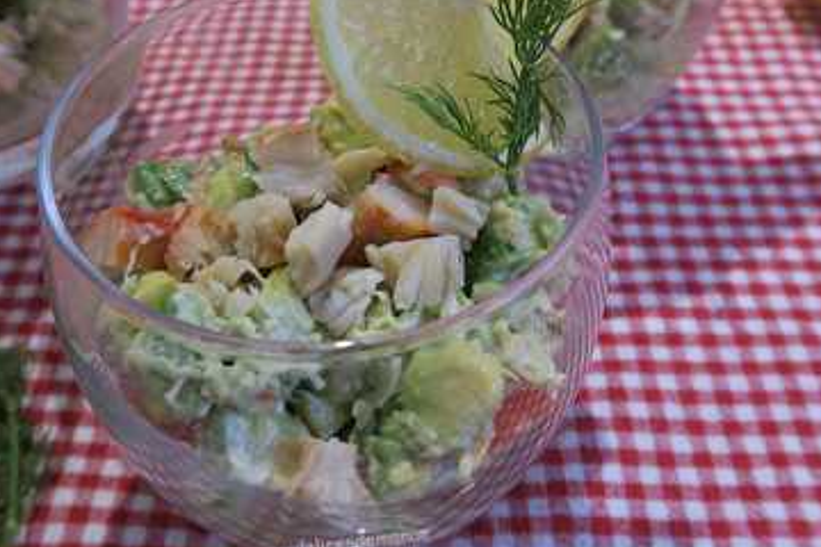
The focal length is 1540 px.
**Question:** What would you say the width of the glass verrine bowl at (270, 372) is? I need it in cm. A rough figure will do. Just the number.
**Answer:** 9

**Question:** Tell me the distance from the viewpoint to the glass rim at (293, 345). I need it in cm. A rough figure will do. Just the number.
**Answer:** 22

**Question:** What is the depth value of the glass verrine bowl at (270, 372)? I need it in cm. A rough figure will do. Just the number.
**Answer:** 23

